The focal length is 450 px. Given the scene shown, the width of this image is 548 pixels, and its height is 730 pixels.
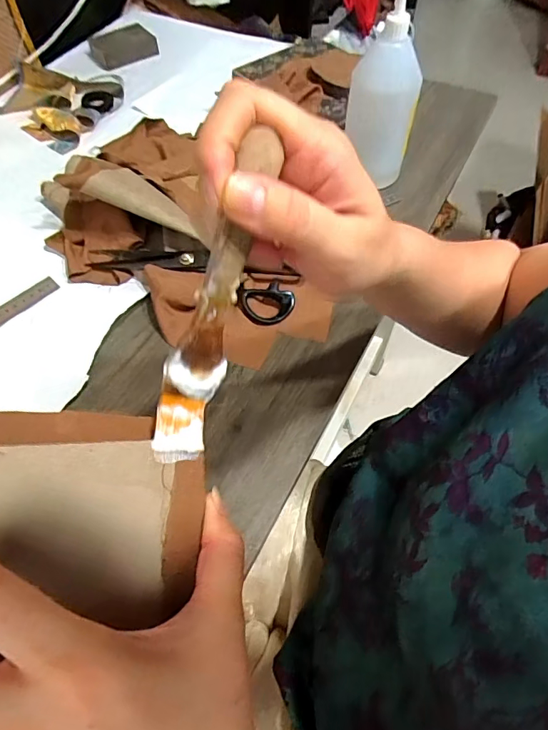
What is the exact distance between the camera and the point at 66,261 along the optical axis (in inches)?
20.44

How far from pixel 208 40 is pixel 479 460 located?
875 millimetres

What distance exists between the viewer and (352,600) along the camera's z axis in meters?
0.327

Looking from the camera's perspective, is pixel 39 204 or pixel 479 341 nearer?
pixel 479 341

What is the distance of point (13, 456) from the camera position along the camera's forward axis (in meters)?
0.180

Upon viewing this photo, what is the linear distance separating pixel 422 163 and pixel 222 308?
22.15 inches

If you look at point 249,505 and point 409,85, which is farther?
point 409,85

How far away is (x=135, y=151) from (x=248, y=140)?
1.701 feet

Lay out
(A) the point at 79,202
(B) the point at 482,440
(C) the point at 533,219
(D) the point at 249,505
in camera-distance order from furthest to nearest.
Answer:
(C) the point at 533,219 > (A) the point at 79,202 > (D) the point at 249,505 > (B) the point at 482,440

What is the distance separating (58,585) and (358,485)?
0.853 feet

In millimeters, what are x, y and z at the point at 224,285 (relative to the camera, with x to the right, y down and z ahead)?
(-21, -34, 195)

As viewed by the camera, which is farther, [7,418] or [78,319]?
[78,319]

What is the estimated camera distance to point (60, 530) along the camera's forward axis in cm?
18.3

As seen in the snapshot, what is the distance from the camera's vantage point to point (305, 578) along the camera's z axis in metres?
0.422

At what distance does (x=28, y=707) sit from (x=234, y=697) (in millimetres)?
70

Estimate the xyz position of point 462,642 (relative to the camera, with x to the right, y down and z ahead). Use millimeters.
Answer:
(88, 130, 209)

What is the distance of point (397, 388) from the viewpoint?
1.263m

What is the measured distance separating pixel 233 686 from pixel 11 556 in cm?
10.0

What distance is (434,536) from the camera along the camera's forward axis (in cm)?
24.5

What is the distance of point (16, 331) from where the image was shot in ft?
1.547

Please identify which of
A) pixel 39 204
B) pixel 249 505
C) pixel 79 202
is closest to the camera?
pixel 249 505

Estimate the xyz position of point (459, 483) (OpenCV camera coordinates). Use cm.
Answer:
(10.1, 6.5, 24.6)

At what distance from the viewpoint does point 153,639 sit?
0.529ft
